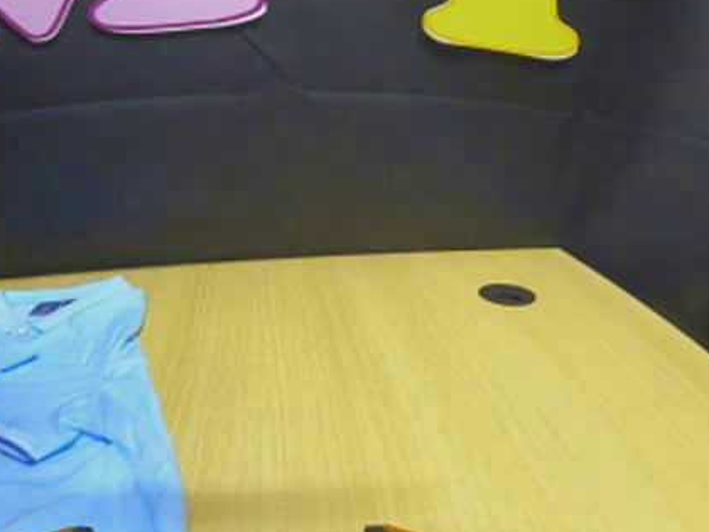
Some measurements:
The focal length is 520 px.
I'm wondering how far the spot at (573, 325) is from the spot at (29, 201). Answer in meters.

Best guess: 0.571 meters.

I'm wondering how far the spot at (365, 505) is from the spot at (424, 98). Answer in meters.

Best guess: 0.429 meters.

I'm wondering how far the spot at (600, 161) is from the spot at (232, 438). Answer in meters.

Best guess: 0.565 meters.

Of the spot at (232, 438) and the spot at (424, 98), which has the smaller depth?

I'd say the spot at (232, 438).

Work out how far the spot at (573, 325) is from the camera's viewpoint. Answer in meters.

About 0.446 meters from the camera.

Compute the depth of the spot at (29, 201) in camera coordinates. Answer in meters.

Its depth is about 0.469 meters.

Depth of the spot at (63, 51) from the viewer (meters)?

Roughly 0.375 meters.

How far away does the spot at (600, 161) sit from the point where this was shot (meters)?

0.573 meters or so.

